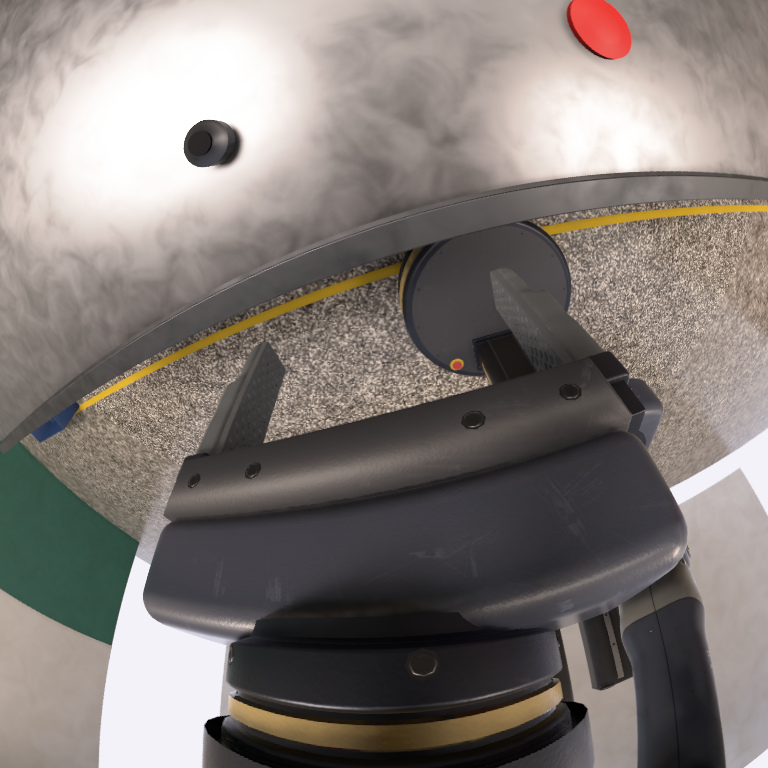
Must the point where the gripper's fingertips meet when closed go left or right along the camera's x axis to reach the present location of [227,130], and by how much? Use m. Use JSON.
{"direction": "left", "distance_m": 0.150}

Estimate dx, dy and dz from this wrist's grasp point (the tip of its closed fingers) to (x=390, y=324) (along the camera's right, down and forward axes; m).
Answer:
(0.028, -0.209, 1.145)

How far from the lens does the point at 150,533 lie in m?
2.749

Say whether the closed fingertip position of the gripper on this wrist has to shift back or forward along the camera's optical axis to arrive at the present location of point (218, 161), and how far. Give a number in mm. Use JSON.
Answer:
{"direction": "forward", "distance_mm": 92}

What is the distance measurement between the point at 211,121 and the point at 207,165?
1.86 inches

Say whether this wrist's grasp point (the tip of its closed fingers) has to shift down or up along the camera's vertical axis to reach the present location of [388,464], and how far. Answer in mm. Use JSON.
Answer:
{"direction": "down", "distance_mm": 44}

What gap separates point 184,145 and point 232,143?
51 millimetres

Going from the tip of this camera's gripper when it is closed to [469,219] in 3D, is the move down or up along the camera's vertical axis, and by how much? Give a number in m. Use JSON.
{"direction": "up", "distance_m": 0.133}

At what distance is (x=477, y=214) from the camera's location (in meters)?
0.284

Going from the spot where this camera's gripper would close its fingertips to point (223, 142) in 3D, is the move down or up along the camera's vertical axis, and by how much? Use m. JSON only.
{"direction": "up", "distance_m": 0.204}

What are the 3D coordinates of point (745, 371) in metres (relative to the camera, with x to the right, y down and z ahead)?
(3.053, -0.106, 1.546)

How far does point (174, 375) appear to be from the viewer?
4.627 feet

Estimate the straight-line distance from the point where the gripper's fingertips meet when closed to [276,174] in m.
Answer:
0.246

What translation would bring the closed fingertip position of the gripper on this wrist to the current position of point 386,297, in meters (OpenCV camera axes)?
(0.012, -0.301, 1.069)

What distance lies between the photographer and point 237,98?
0.707 ft

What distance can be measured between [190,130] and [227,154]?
5.0 centimetres

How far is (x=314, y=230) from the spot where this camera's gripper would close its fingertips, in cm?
22.5

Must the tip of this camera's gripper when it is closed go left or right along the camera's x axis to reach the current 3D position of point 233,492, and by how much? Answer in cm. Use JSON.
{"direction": "left", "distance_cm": 3.2}

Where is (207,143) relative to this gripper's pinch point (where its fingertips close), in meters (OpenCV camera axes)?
(-0.165, -0.198, 0.067)

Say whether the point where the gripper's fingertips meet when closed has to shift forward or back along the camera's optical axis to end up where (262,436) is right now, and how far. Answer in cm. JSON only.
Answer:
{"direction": "back", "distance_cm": 2.3}
